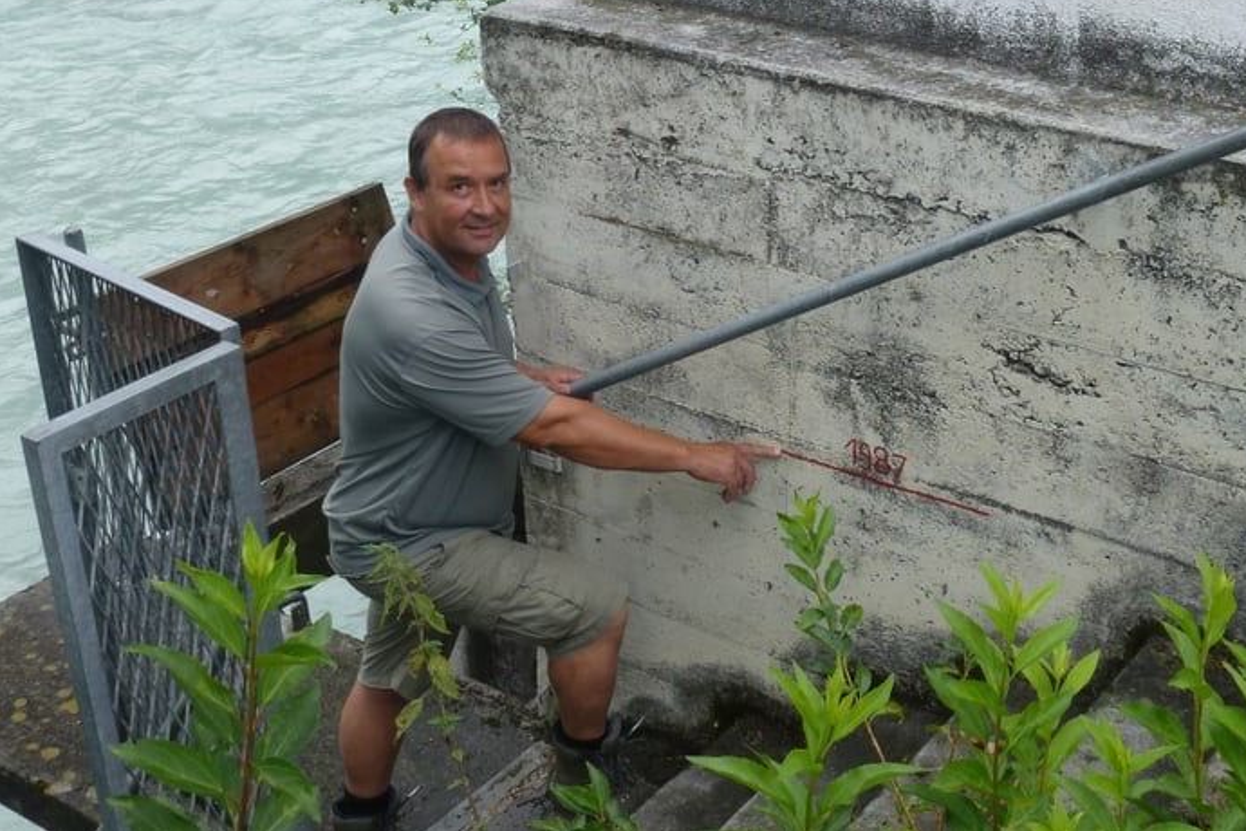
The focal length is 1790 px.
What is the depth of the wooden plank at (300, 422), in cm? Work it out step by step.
Opposite edges: (335, 366), (263, 476)
True span ≈ 42.0 cm
Span in the image = √((335 − 263)² + (476 − 366)²) = 131 px
Depth = focal length × true span / span in the image = 1790 × 42.0 / 131 = 573.9 cm
